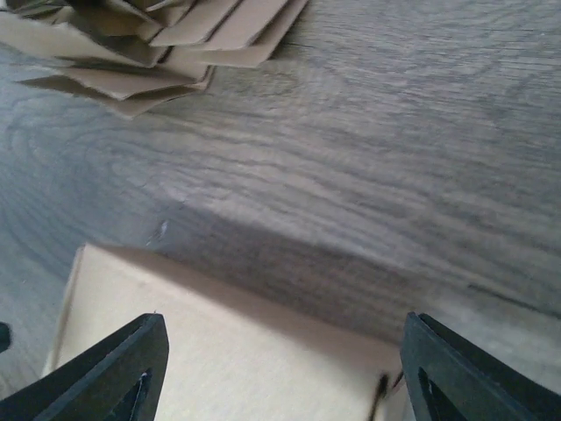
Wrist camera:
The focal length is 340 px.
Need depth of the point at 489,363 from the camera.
6.3 cm.
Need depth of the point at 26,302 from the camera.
31.6 cm.
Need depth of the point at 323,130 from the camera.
19.0 cm.
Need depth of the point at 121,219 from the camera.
26.5 cm.
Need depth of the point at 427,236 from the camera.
15.5 cm.
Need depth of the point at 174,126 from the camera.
25.1 cm.
